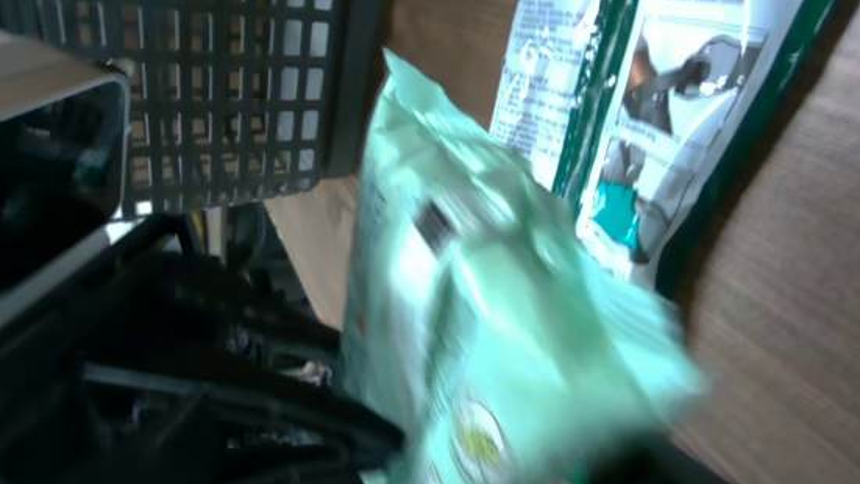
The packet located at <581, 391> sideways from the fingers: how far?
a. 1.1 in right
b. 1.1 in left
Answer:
a.
